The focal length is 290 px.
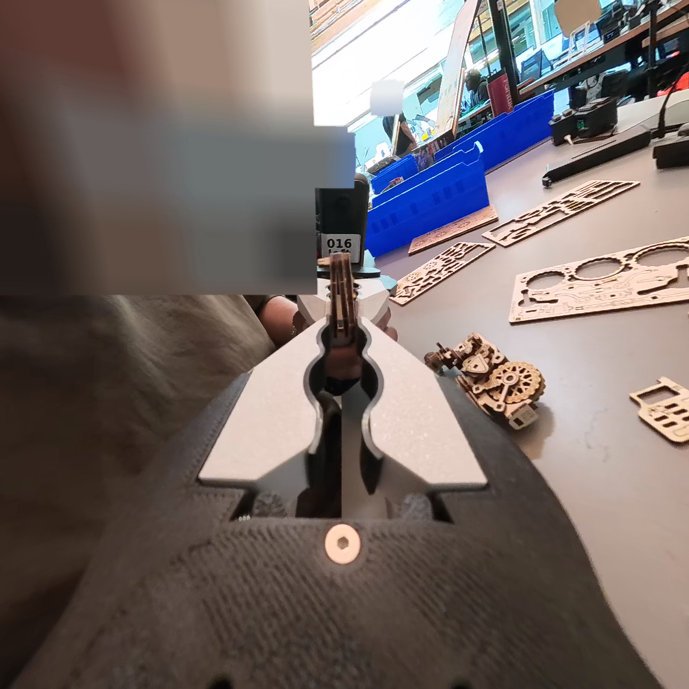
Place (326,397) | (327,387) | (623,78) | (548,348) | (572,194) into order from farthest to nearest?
(623,78), (572,194), (326,397), (327,387), (548,348)

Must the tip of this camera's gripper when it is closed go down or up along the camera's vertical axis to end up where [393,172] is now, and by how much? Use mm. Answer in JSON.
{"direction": "up", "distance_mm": 913}

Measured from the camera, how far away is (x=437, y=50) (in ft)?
15.143

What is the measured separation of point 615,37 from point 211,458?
116.41 inches

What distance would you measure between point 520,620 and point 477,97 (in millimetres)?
5676

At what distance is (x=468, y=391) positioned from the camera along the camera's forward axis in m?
0.217

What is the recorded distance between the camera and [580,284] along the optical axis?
26.9cm

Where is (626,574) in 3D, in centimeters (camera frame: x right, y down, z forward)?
(11.7, 9.5, 12.0)

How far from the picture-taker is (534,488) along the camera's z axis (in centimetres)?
6.2

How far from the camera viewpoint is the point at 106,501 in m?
0.153

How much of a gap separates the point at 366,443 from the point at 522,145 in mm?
1087

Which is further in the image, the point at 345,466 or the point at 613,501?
the point at 345,466

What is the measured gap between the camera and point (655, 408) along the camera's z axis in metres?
0.160

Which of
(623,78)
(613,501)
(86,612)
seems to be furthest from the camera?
(623,78)

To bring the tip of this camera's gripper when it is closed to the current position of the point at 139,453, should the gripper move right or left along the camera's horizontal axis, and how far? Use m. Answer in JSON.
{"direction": "left", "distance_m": 0.126}

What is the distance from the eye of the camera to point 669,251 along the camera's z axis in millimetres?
250

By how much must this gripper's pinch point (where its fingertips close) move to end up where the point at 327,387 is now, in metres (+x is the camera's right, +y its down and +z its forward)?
(-0.017, 0.059, 0.145)

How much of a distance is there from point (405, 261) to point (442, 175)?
171mm

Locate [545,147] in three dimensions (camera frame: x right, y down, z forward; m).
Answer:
(0.510, -0.498, 0.731)

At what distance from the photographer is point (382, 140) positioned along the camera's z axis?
4.972 m

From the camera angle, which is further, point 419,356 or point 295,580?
point 419,356

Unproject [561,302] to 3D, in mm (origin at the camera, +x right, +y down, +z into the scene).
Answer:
(197, -38, 262)

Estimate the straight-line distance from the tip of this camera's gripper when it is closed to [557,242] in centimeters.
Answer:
34.4

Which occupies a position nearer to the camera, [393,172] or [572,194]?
[572,194]

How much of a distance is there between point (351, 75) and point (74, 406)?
661.0cm

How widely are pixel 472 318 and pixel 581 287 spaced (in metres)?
0.095

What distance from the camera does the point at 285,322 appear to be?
401mm
